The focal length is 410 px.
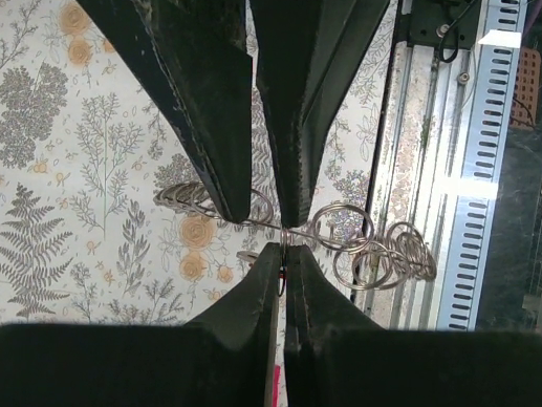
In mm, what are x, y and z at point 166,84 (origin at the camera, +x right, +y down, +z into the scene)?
(-25, -28, 97)

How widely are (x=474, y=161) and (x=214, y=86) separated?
39.1cm

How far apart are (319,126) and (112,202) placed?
40.9cm

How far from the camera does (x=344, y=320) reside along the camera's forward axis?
0.254 ft

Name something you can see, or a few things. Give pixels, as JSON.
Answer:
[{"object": "keyring", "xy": [373, 252]}]

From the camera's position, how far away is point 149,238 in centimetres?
47.2

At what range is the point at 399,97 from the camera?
0.43 meters

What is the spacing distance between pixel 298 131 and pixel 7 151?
50.9cm

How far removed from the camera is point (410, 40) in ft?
1.40

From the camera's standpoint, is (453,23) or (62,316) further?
(62,316)

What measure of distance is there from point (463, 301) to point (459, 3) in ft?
1.03

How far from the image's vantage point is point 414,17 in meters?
0.42

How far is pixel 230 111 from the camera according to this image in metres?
0.12

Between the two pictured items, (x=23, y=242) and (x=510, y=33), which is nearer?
(x=510, y=33)

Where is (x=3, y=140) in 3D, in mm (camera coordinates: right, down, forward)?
(-318, -76, 496)

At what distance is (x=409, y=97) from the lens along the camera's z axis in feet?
1.42

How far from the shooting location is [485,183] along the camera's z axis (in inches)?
16.56
